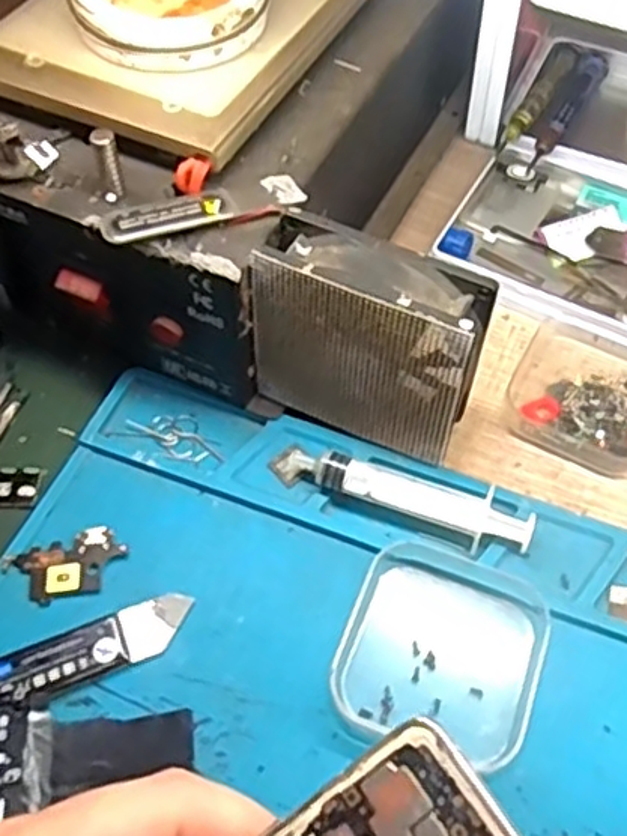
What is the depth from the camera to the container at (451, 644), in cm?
28.6
